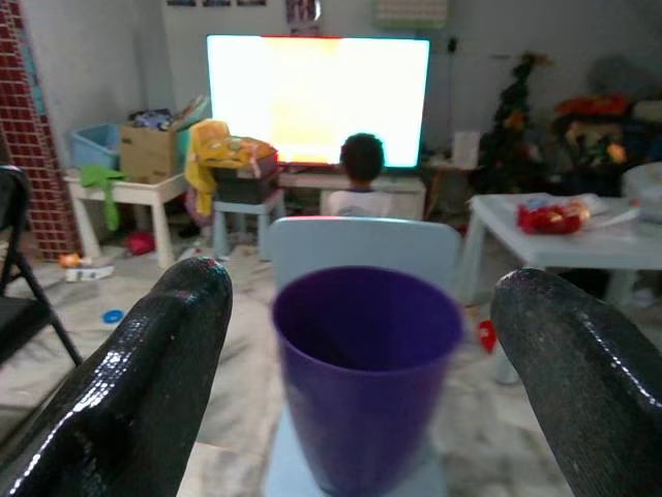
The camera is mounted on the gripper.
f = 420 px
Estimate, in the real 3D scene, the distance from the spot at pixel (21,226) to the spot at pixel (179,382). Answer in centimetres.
I get 106.0cm.

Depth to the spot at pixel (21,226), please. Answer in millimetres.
About 906mm from the camera.

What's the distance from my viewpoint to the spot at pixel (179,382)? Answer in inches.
2.7in, roughly.

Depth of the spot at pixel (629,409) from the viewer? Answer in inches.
2.4in or so.

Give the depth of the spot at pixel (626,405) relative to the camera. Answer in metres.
About 0.062m from the camera.

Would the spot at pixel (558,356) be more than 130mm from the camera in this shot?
no

